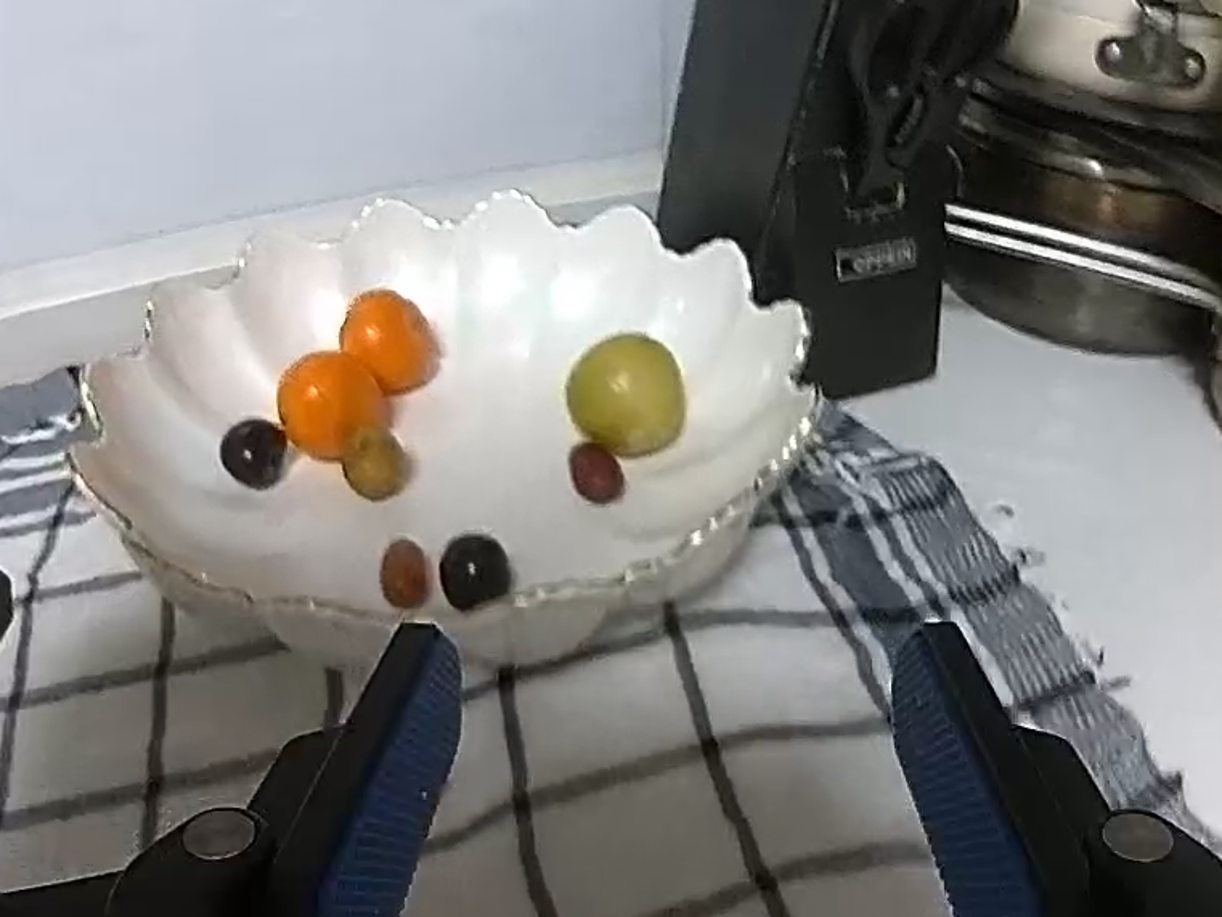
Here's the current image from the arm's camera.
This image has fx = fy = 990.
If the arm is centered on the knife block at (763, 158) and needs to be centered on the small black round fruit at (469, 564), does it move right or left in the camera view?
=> left
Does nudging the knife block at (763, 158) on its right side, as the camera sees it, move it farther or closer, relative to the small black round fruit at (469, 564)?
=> closer
